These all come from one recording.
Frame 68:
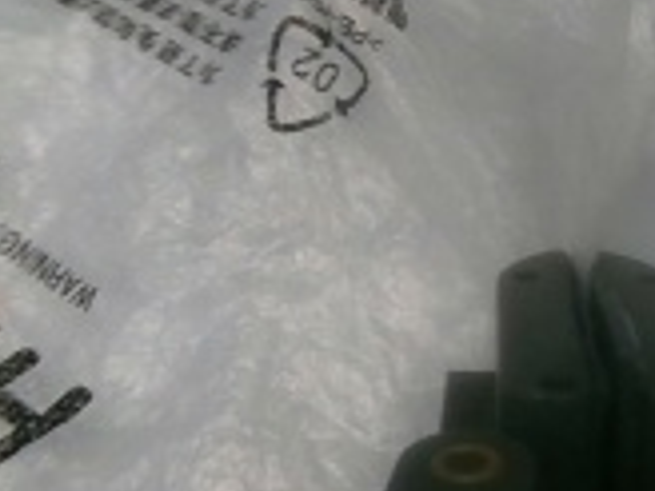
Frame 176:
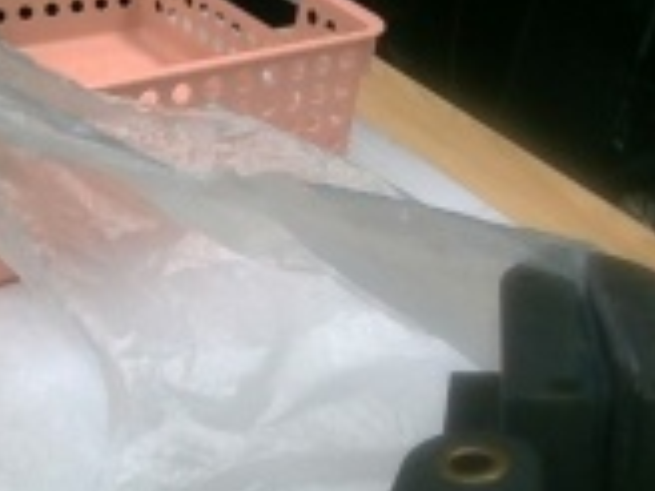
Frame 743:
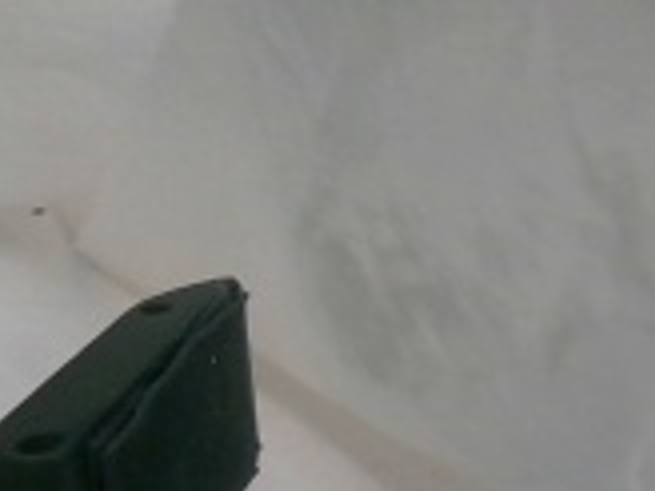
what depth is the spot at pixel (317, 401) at about 0.212 m
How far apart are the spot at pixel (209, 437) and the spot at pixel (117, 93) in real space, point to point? about 0.245 m
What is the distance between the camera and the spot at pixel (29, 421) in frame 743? about 0.075 m
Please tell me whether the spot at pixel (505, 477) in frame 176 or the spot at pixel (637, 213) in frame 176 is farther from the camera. the spot at pixel (637, 213) in frame 176
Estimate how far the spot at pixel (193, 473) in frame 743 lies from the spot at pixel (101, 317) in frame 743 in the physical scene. about 0.153 m
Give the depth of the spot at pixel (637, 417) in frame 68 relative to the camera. about 0.074 m
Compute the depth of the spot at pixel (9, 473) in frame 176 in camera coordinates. about 0.303 m
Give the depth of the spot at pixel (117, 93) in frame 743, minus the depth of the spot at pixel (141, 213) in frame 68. 0.195 m
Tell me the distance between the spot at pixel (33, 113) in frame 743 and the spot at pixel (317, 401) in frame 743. about 0.151 m
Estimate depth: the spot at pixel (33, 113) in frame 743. about 0.305 m
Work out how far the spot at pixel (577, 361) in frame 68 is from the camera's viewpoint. about 0.081 m
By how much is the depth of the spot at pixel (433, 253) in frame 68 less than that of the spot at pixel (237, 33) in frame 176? 0.407 m
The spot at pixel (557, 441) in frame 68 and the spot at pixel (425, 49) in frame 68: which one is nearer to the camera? the spot at pixel (557, 441) in frame 68
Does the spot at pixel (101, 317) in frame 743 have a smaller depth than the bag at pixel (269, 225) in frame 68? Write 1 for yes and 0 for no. 0
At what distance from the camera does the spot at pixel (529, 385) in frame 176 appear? about 0.079 m
